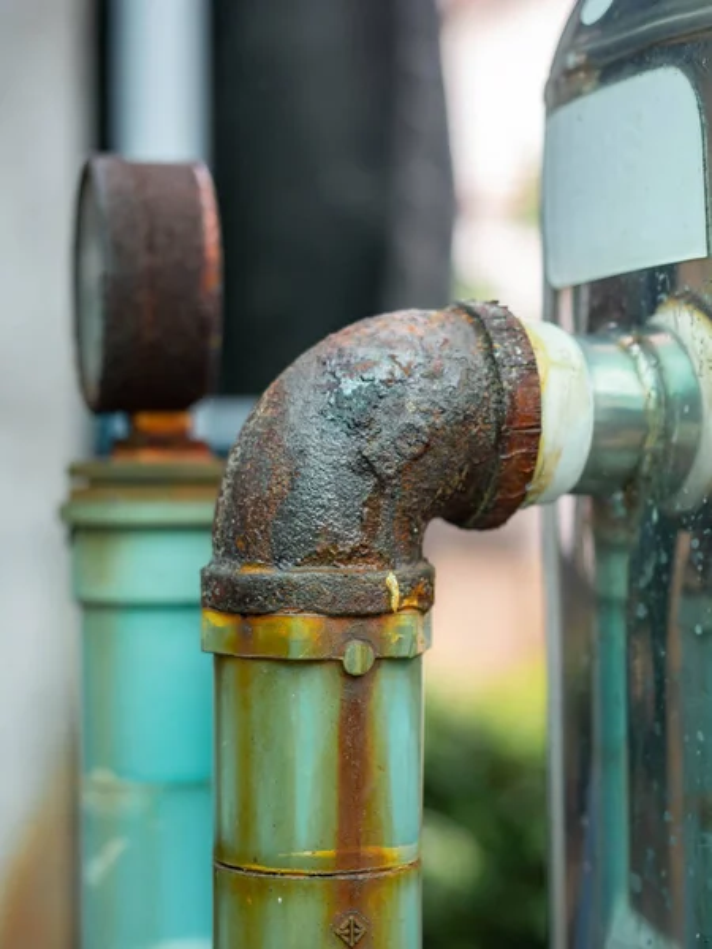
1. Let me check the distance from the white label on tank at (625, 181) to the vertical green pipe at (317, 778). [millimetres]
134 millimetres or so.
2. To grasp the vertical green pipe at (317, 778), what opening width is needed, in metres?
The vertical green pipe at (317, 778): about 0.039 metres.
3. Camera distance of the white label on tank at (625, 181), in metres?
Its depth is about 0.432 metres.
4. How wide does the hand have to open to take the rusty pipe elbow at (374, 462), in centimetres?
5.2 centimetres wide.
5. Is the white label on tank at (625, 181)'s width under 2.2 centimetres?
no
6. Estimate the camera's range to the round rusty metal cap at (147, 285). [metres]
Looks like 0.508 metres.
